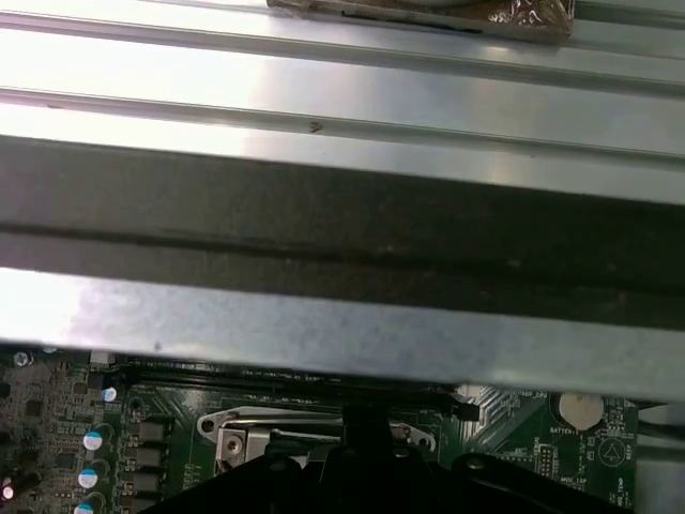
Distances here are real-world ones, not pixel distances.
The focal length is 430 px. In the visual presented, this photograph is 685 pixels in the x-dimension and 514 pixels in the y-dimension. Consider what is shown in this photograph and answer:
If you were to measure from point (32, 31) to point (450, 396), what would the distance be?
27.3 centimetres

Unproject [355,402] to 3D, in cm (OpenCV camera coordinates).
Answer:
(0.7, 6.1, 18.4)

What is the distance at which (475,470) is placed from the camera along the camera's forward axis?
10.0cm

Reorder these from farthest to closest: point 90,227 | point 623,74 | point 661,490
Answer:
point 623,74
point 661,490
point 90,227

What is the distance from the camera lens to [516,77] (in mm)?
223

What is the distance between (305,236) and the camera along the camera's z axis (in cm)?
3.8

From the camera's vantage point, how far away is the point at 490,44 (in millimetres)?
223

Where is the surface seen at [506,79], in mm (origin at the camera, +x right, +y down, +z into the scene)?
(88, -96, 223)

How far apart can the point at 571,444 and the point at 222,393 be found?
15.5 centimetres

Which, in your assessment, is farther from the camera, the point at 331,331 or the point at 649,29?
the point at 649,29

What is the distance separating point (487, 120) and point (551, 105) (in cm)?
3.6

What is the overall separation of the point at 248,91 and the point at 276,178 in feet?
0.661

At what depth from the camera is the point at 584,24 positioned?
22.5cm

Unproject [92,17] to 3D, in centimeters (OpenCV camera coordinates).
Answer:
(-12.9, -12.7, 21.8)

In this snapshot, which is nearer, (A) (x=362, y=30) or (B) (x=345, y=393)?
(B) (x=345, y=393)

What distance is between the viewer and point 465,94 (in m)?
0.221

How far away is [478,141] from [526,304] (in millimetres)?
200

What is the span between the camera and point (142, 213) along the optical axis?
0.123ft

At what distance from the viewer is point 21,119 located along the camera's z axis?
0.213m

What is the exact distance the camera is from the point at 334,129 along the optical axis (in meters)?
0.220

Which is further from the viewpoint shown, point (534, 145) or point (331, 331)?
point (534, 145)

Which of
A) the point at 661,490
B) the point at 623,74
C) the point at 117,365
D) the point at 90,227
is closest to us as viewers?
the point at 90,227

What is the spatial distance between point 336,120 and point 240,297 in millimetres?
196
